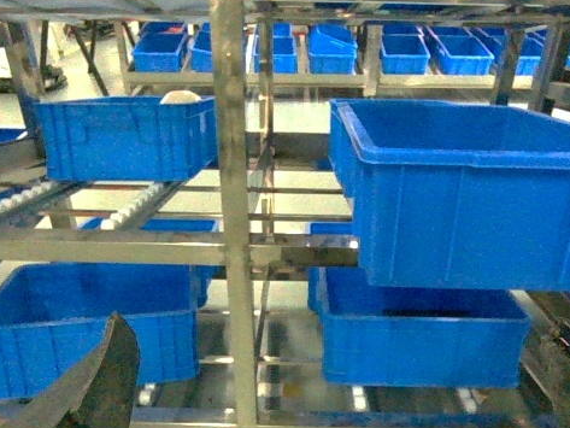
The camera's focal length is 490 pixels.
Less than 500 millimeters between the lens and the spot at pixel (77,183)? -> no
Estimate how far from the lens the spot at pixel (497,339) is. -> Around 98.8 centimeters.
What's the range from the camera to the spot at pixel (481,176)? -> It's 53.4 centimeters away.
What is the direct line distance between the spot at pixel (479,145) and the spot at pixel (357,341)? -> Around 47.3 centimeters, point to point.
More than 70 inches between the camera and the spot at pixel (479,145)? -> no
